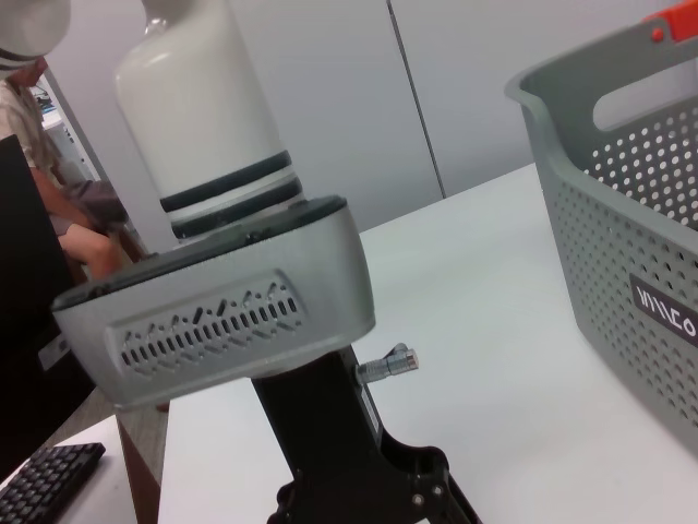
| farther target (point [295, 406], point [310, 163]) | point [310, 163] |
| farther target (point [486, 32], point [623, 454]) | point [486, 32] |
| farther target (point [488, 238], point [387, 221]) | point [387, 221] |
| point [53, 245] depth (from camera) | 84.7 cm |
